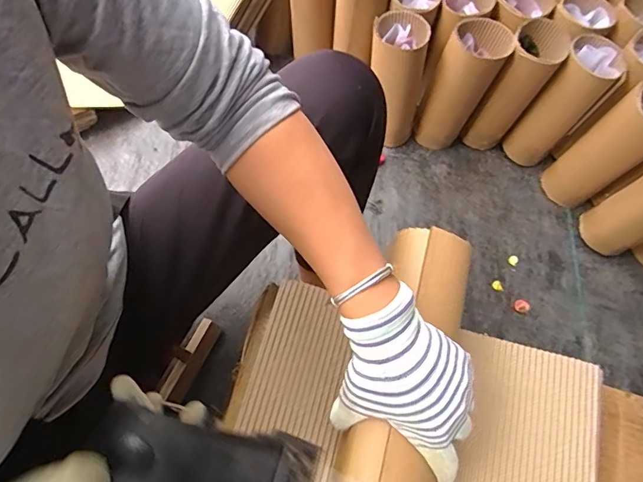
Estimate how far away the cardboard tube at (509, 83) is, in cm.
81.6
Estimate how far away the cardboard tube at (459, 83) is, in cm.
82.1
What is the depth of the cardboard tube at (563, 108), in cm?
80.9
